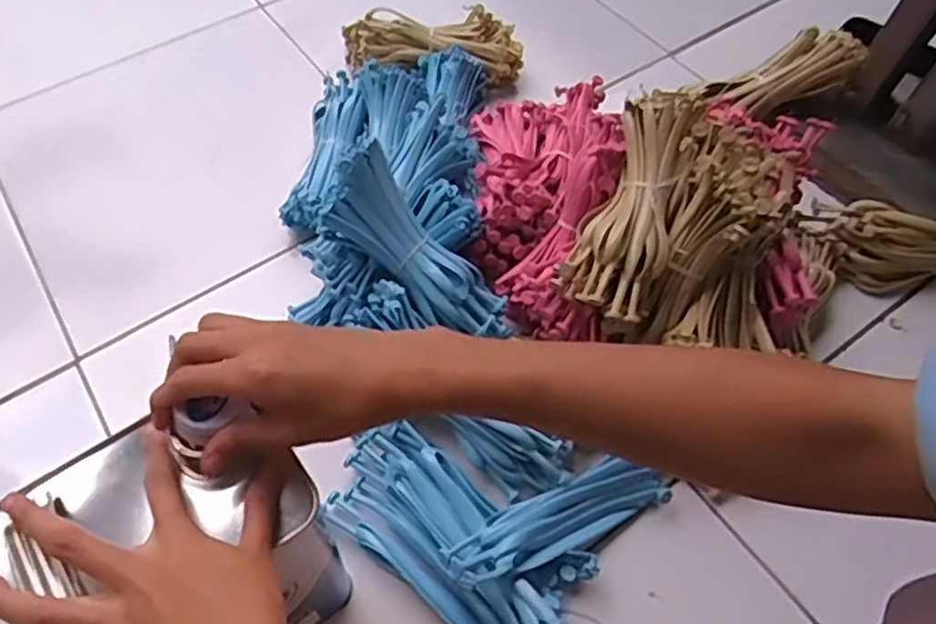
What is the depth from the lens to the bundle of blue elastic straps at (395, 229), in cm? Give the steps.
Opposite edges: (357, 149), (503, 337)
True size parallel to the image plane ≈ 21.7 cm
Size in pixels = √((503 - 357)² + (337 - 149)²) = 238 px
Focal length ≈ 720 px
Depth = focal length · true size / size in pixels = 720 · 21.7 / 238 = 65.6 cm
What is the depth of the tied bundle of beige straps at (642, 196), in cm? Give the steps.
Opposite edges: (699, 86), (604, 332)
True size parallel to the image plane ≈ 22.5 cm
Size in pixels = √((699 - 604)² + (332 - 86)²) = 264 px
Depth = focal length · true size / size in pixels = 720 · 22.5 / 264 = 61.4 cm
